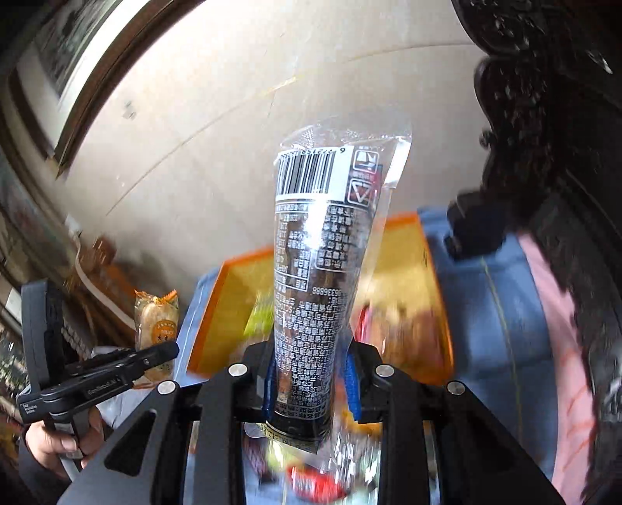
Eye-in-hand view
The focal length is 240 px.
The z-distance from the camera to the dark packet at pixel column 311, row 280 is 7 centimetres.
Between the surface at column 197, row 361 and the surface at column 405, row 261, the object deeper in the scene is the surface at column 405, row 261.
The distance from the camera to the surface at column 143, row 332 is 20 centimetres.
The surface at column 343, row 65 and the dark packet at pixel column 311, row 280 sit about 32 centimetres from each other.
